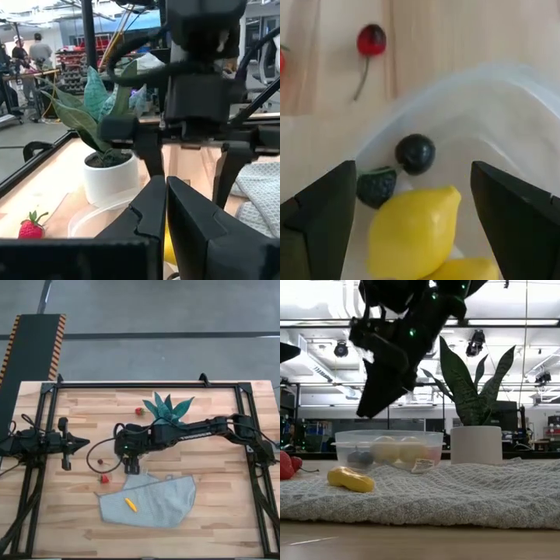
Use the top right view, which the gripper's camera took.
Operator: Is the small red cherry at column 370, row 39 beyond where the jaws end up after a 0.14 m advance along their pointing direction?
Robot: No.
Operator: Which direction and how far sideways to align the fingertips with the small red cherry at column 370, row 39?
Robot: Roughly 0.027 m left.
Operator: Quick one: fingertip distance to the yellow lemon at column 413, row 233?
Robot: Roughly 0.044 m.
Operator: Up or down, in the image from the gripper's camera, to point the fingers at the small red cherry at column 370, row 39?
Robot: Move up in the image.
